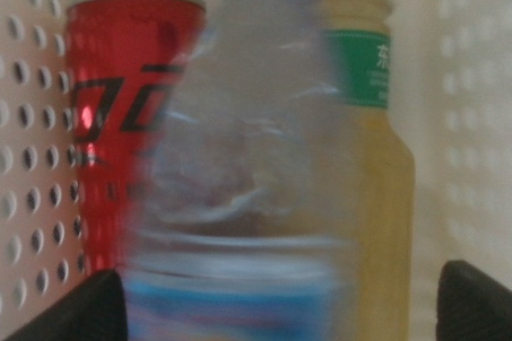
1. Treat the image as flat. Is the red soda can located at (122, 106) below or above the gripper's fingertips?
Above.
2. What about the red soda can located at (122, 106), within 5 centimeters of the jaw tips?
No.
